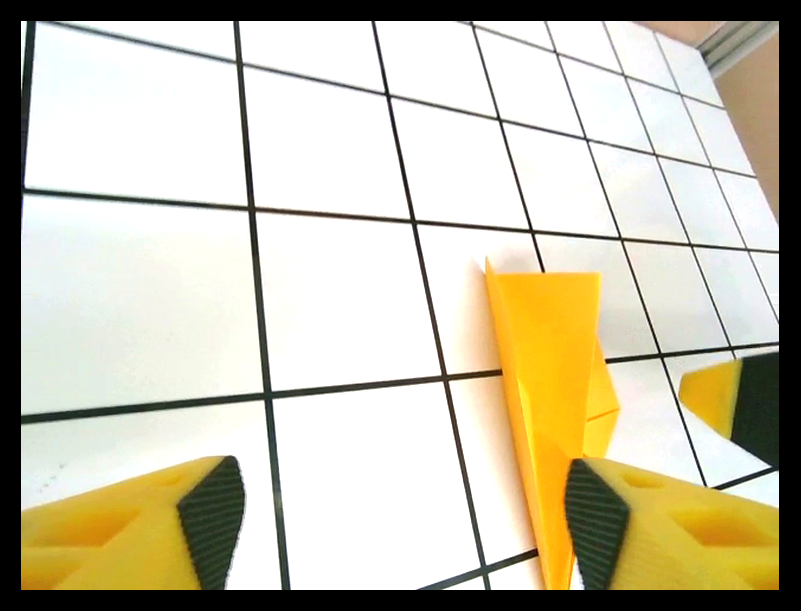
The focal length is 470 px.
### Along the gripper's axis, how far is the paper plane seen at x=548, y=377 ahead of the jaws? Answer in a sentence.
In the pointing direction, the distance still to close between the jaws and the paper plane seen at x=548, y=377 is 5.7 inches.

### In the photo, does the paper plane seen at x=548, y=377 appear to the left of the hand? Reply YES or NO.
NO

